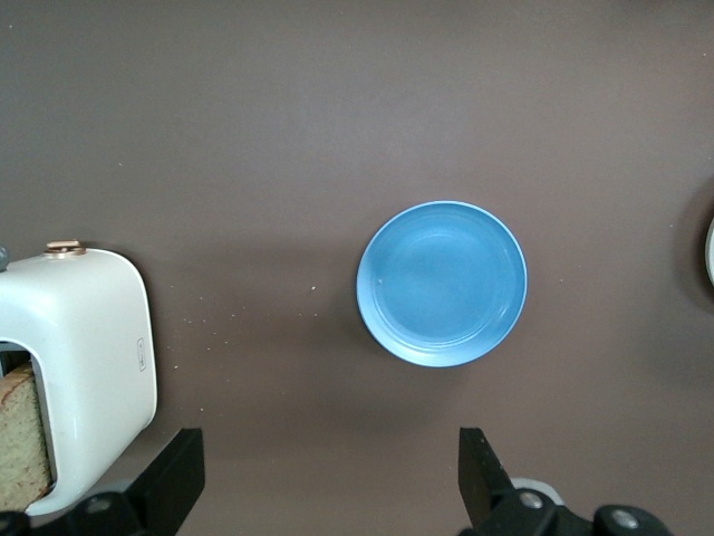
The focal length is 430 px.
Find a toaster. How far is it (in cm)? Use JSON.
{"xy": [73, 300], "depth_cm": 38.0}
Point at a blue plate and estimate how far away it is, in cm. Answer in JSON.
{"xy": [442, 278], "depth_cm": 51.9}
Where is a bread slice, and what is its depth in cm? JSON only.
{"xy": [26, 479], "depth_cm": 37.2}
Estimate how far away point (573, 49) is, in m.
0.478
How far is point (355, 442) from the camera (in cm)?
56.7
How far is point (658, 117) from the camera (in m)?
0.496
